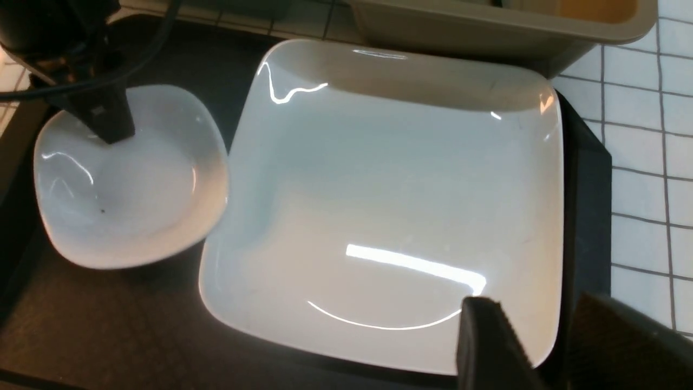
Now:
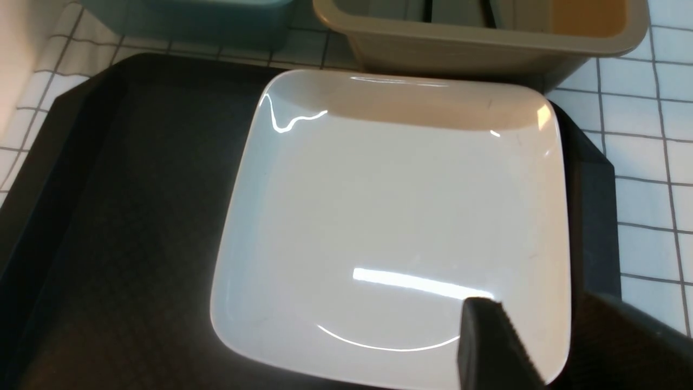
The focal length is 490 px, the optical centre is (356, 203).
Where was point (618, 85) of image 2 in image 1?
[621, 75]
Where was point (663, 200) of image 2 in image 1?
[658, 193]
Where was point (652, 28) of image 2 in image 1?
[659, 20]
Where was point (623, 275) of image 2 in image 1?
[614, 265]
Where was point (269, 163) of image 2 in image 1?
[265, 134]
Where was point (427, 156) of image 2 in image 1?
[426, 135]
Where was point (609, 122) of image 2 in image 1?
[610, 112]
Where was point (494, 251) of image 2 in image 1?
[487, 234]
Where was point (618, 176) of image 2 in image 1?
[615, 167]
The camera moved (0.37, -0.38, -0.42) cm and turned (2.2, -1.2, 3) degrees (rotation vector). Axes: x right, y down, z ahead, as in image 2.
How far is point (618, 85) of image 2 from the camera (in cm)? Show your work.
Match in image 1: (621, 75)
Lens distortion: small
With the camera's turn undone = (621, 75) rotated by (-2.2, 1.2, -3) degrees = (625, 80)
Shift in x = 625 - 618 = 7 px, too small to triangulate
Depth: about 42.2 cm
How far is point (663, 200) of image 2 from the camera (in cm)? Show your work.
Match in image 1: (658, 193)
Lens distortion: small
With the camera's turn undone = (658, 193) rotated by (-2.2, 1.2, -3) degrees = (672, 196)
Shift in x = 672 - 663 = 9 px, too small to triangulate
Depth: about 37.7 cm
